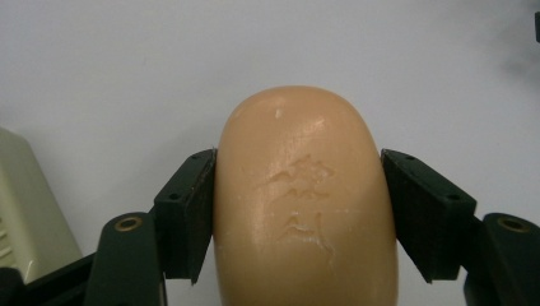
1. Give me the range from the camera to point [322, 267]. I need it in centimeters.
7 cm
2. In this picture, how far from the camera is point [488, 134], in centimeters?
18 cm
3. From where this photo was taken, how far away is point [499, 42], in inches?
9 in
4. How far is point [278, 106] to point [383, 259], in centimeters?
5 cm
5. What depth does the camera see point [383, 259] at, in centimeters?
8 cm
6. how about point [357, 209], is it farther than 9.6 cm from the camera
No
